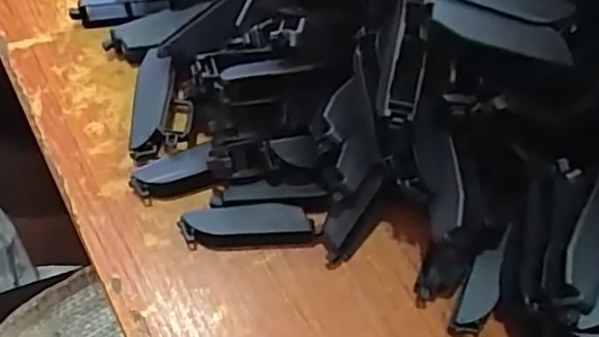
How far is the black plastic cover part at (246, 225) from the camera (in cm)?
34.9
